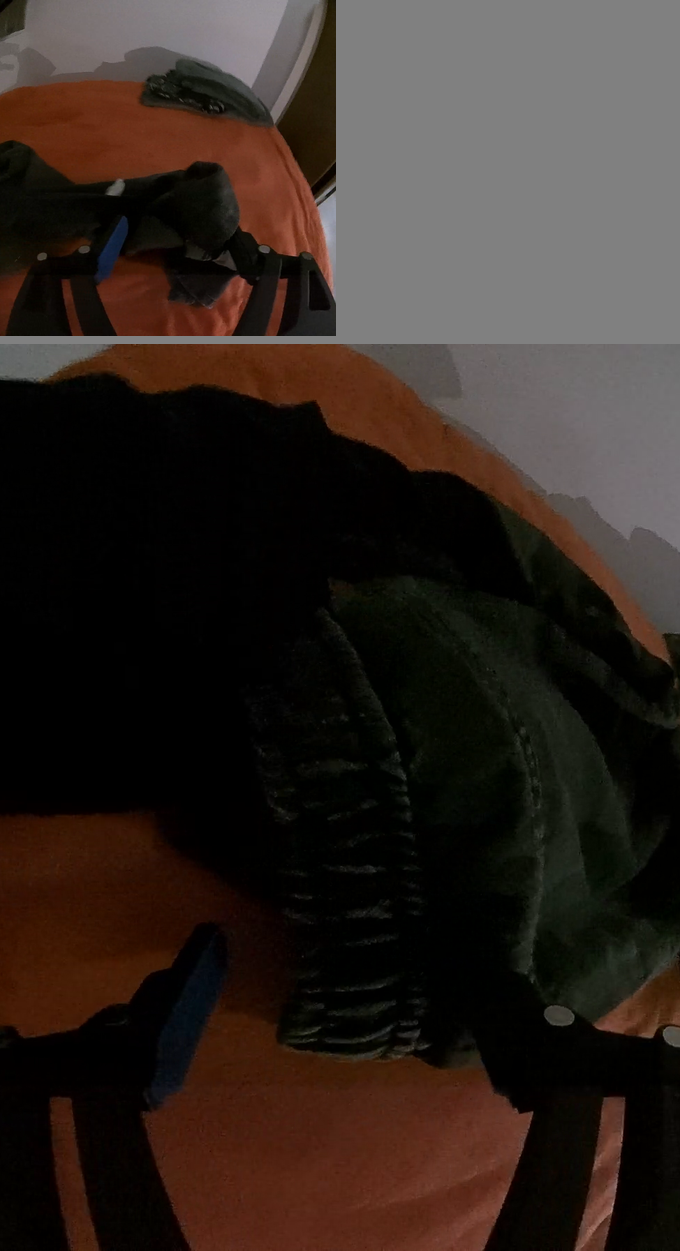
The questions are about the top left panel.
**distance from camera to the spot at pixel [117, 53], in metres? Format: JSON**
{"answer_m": 0.713}

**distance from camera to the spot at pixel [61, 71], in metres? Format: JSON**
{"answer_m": 0.684}

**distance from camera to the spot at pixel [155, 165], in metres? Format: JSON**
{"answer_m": 0.376}

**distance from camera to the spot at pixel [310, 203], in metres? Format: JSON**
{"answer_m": 0.354}

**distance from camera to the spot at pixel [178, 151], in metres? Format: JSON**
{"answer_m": 0.416}

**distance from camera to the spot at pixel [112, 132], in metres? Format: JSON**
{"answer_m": 0.422}

